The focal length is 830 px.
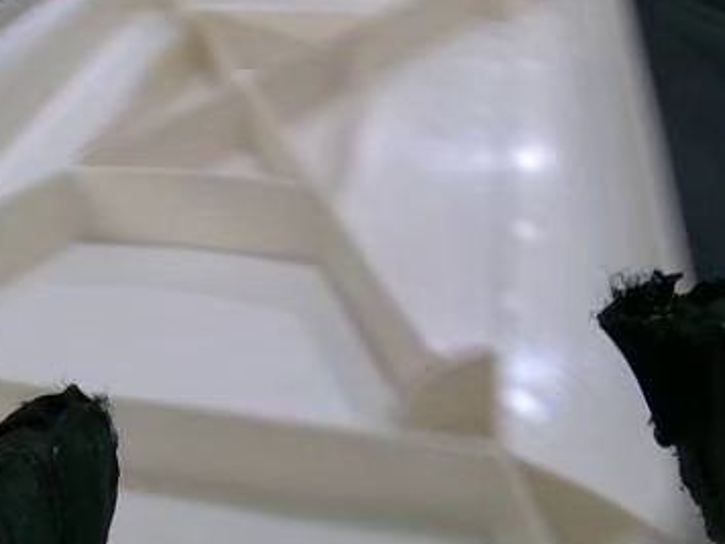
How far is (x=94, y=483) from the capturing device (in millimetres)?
91

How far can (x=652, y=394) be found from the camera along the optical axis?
10.2cm

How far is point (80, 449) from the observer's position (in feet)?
0.290

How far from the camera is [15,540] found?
72 millimetres

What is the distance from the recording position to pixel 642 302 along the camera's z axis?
101 millimetres

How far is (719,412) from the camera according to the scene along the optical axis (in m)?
0.089

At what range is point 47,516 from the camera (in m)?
0.079
